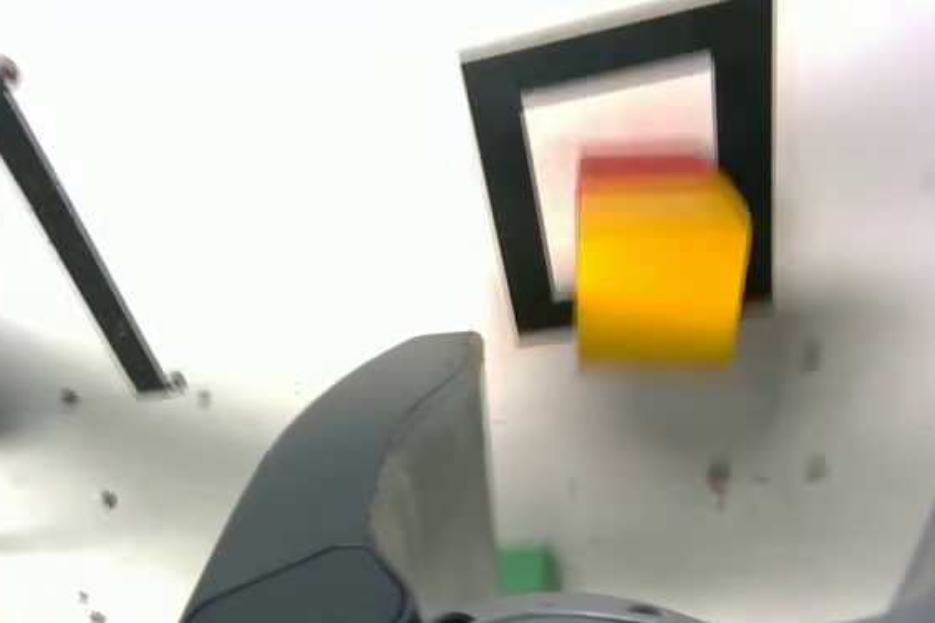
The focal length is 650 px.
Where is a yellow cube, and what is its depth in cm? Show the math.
Position in the image: (660, 267)
Opposite edges: (576, 258), (748, 262)
Apparent size = √((748 − 576)² + (262 − 258)²) = 172 px
Physical size ≈ 4.3 cm
Depth = focal length × physical size ÷ apparent size = 650 × 4.3 ÷ 172 = 16.2 cm
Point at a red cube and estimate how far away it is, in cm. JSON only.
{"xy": [644, 164], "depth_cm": 21.4}
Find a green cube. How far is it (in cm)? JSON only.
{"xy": [524, 569], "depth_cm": 31.8}
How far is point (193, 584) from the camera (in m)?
0.385
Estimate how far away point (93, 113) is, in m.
0.242
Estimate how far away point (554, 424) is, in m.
0.285
